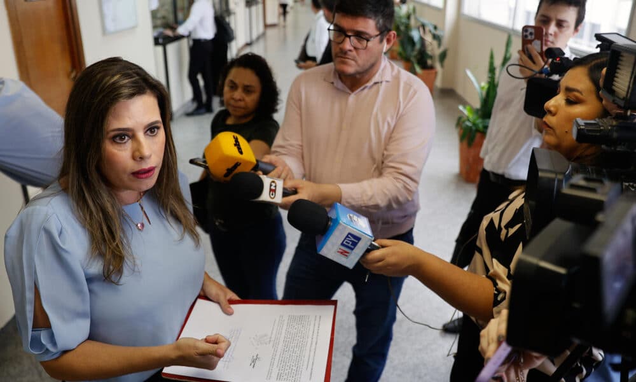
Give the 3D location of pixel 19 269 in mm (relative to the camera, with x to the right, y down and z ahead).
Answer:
(-618, 163, 998)

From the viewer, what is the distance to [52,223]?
3.29 feet

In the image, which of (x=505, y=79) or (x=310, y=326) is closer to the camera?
(x=310, y=326)

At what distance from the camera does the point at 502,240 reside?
3.51ft

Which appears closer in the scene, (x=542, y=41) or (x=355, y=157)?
(x=355, y=157)

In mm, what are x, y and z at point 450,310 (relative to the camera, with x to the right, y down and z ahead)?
(737, 663, 2678)

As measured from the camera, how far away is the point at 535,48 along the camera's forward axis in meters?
2.00

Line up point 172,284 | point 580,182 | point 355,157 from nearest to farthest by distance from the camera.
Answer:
point 580,182, point 172,284, point 355,157

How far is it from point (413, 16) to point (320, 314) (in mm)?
8230

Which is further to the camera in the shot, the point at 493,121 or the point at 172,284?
the point at 493,121

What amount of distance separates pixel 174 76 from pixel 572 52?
4.43 meters

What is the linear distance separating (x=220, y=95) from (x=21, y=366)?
1.56 m

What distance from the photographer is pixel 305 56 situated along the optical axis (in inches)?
179

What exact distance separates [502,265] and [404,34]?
649 centimetres

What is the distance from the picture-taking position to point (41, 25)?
2838mm

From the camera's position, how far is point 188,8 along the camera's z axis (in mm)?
6750

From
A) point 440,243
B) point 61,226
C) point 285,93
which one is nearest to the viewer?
point 61,226

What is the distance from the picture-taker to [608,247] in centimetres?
39

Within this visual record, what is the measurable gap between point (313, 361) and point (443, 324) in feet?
5.27

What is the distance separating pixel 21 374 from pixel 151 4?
159 inches

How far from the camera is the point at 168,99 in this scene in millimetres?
1260

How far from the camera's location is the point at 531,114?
140cm

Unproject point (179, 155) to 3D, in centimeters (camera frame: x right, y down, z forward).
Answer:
(-137, -35, 473)
